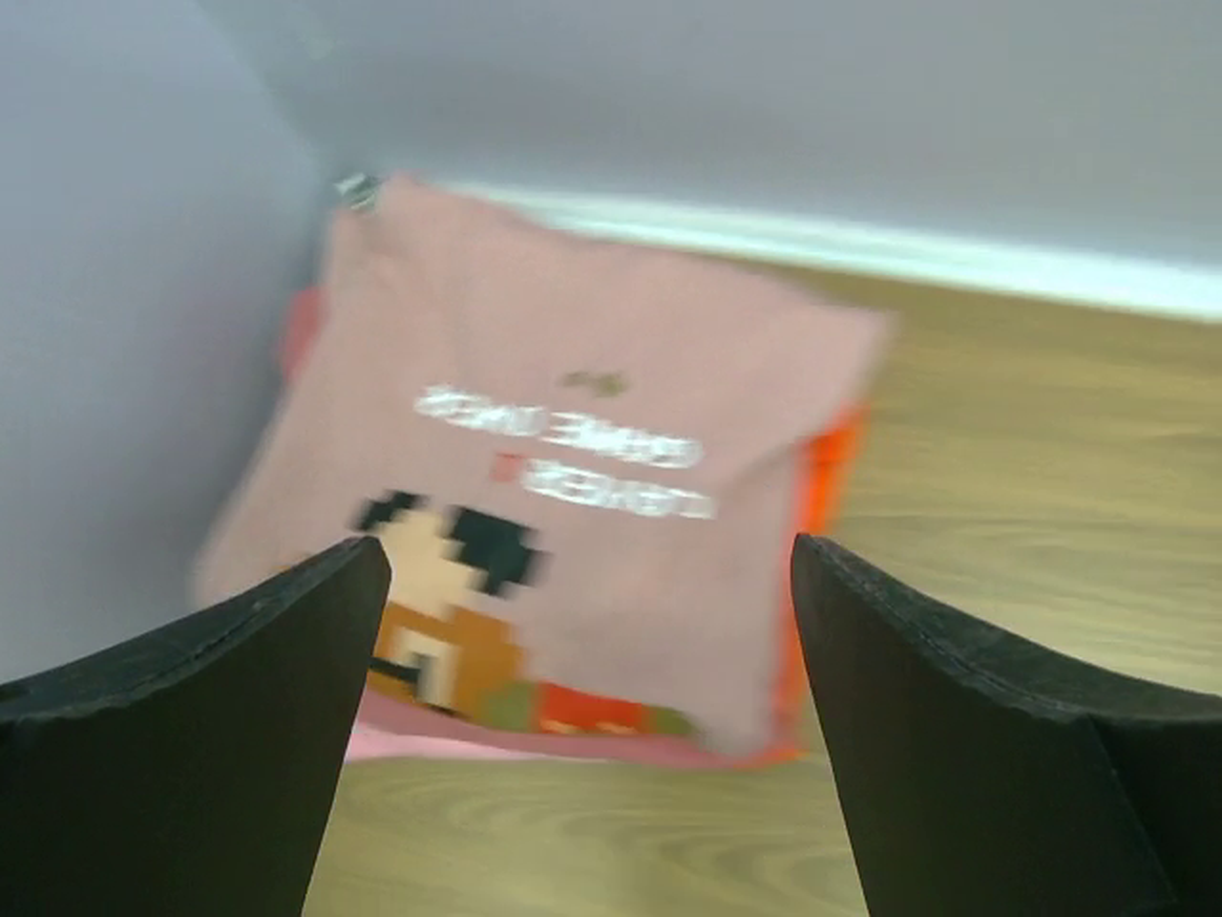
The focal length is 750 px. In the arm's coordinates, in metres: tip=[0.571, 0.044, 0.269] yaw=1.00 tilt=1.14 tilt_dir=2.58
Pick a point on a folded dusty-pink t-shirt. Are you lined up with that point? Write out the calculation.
Folded dusty-pink t-shirt: at (631, 344)
Spot straight below the gripper: (608, 606)
Offset right in the image ≈ 0.010 m
Offset up in the image ≈ 0.111 m
Image right, in the arm's axes = (cos(yaw), sin(yaw)) = (cos(1.00), sin(1.00)) = (0.540, 0.841)
Image up, in the arm's axes = (-sin(yaw), cos(yaw)) = (-0.841, 0.540)
Move = offset right × image right + offset up × image up = 0.010 × (0.540, 0.841) + 0.111 × (-0.841, 0.540) = (-0.088, 0.068) m
New position = tip + move = (0.571, 0.044) + (-0.088, 0.068) = (0.483, 0.112) m
Length of the move = √((-0.088)² + 0.068²) = 0.111 m
Lined up (within 0.02 m)? 0.111 ≥ 0.02, so no
